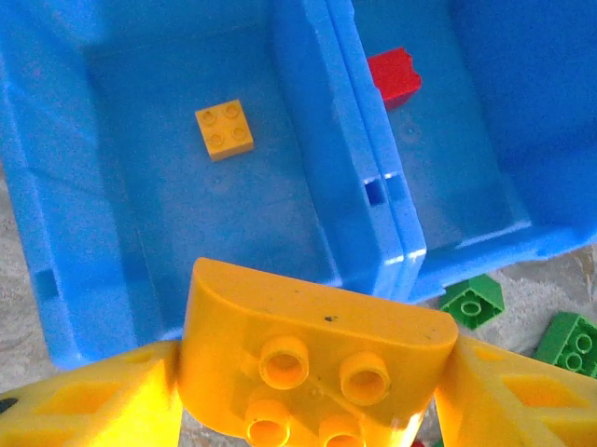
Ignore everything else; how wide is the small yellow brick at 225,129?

Close to 0.032 m.

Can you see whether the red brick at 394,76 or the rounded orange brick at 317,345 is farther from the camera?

It would be the red brick.

